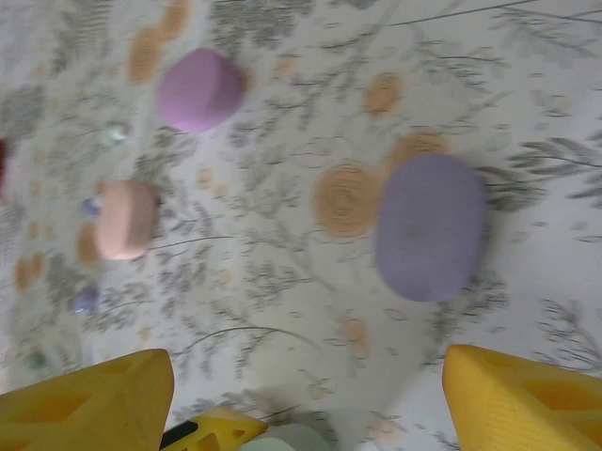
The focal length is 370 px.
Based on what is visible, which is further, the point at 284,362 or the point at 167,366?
the point at 284,362

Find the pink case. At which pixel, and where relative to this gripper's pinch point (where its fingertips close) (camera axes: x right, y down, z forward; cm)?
(125, 219), offset (-12.5, -4.0, 16.1)

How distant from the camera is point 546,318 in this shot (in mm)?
141

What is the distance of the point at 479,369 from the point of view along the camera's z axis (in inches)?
3.00

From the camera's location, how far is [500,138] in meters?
0.152

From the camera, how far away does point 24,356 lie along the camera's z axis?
0.397 meters

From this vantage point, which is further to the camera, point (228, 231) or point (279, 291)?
point (228, 231)

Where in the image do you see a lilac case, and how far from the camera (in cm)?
(431, 225), 14.0 cm

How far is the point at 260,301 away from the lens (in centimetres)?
21.9

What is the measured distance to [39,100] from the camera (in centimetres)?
39.8

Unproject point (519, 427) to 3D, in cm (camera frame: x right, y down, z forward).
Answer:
(3.8, 3.5, 6.3)

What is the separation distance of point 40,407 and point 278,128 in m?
0.177

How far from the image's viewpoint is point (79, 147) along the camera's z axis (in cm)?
34.6

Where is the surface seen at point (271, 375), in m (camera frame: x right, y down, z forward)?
(-0.019, 0.087, 0.213)

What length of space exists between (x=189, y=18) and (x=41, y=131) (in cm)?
24.2

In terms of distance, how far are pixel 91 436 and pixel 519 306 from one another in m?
0.149

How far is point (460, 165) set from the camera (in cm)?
13.8

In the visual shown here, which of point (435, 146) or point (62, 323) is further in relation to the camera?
point (62, 323)

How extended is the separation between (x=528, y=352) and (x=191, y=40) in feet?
0.907
